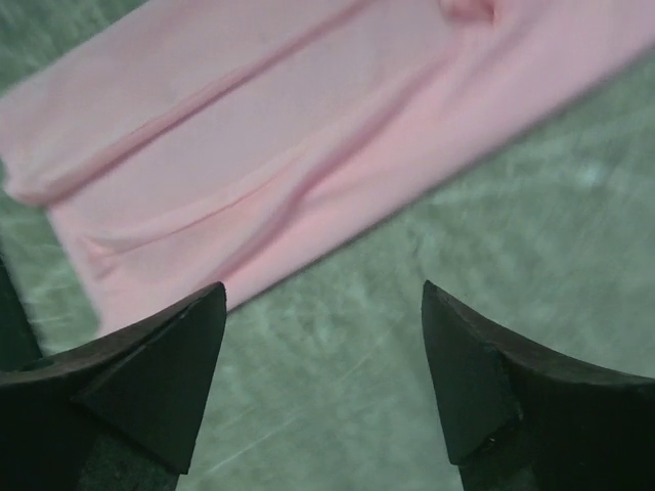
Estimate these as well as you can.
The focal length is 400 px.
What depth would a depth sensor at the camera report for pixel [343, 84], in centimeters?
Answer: roughly 30.8 centimetres
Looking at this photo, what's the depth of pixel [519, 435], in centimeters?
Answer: roughly 6.9 centimetres
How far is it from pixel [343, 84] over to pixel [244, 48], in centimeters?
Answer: roughly 8.6 centimetres
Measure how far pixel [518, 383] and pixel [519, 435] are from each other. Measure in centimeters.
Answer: roughly 0.9 centimetres
